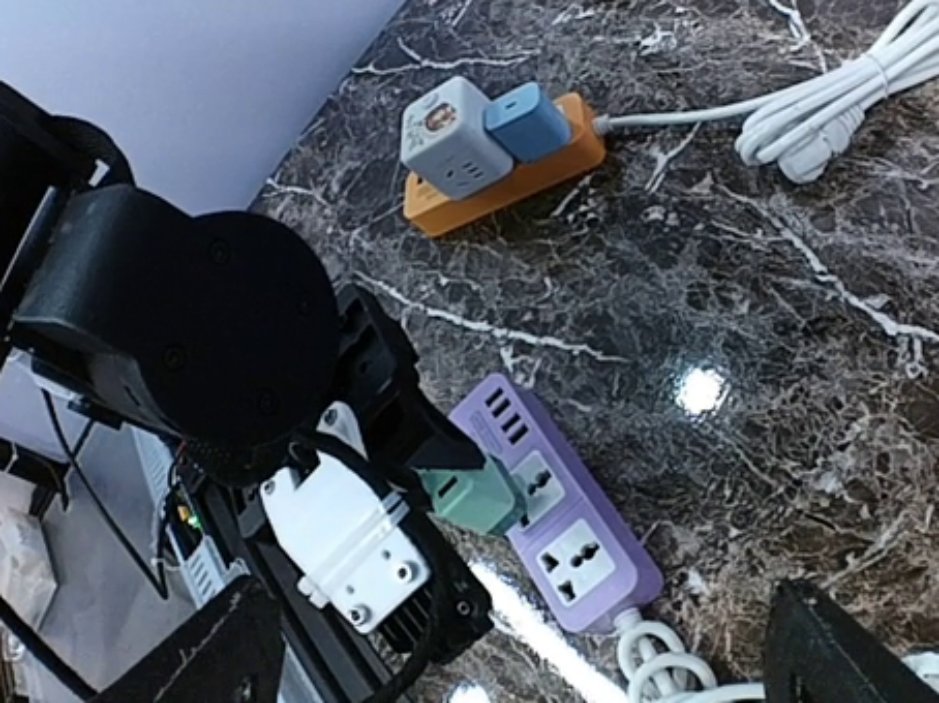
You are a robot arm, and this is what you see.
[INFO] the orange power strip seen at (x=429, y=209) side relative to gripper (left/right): left
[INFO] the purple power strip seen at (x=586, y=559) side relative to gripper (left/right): right
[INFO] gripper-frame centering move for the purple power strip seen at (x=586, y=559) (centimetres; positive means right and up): 3.0, -18.3
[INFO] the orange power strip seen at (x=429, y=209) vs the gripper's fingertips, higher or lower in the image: higher
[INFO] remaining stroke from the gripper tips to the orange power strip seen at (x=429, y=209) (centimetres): 42.8
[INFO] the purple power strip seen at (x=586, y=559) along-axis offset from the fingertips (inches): 6.7
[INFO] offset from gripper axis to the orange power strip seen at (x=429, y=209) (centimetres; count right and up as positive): -7.1, -10.3
